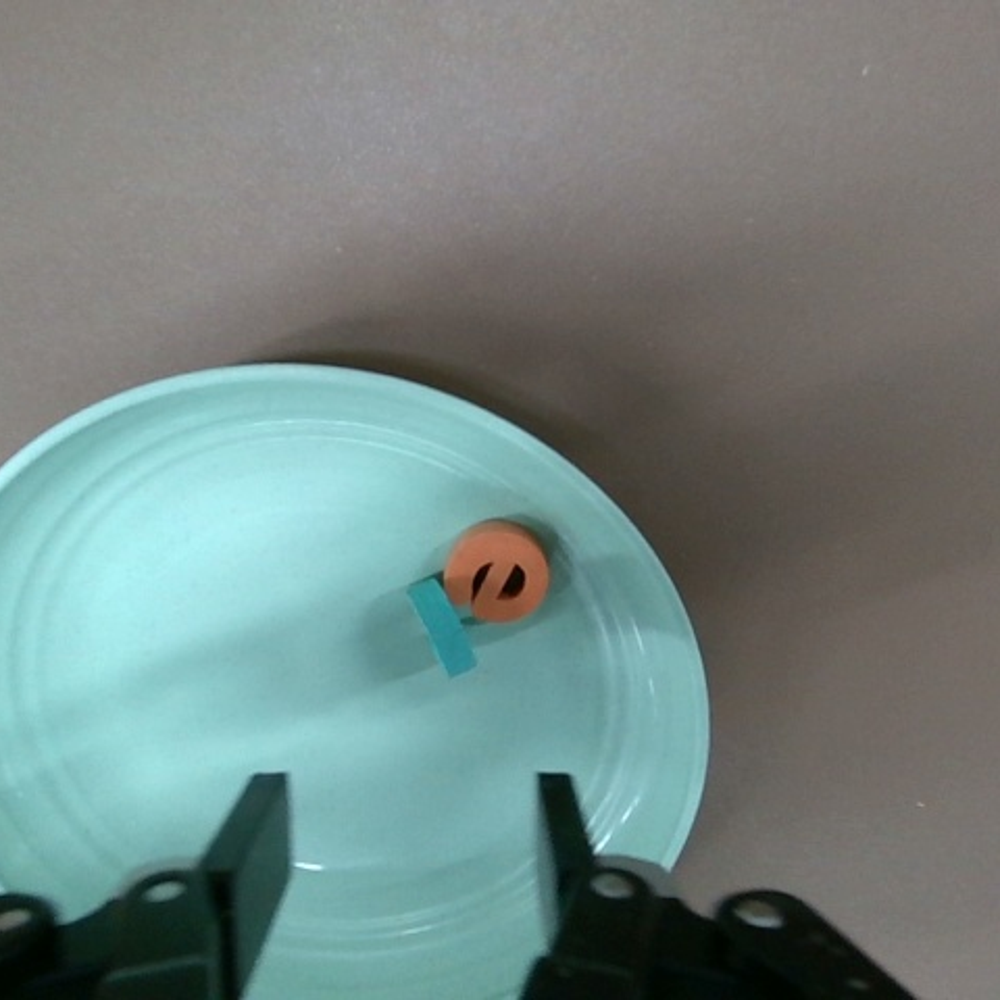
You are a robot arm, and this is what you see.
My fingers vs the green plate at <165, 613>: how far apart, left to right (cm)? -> left: 6.6cm
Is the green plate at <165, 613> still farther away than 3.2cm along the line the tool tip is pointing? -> yes
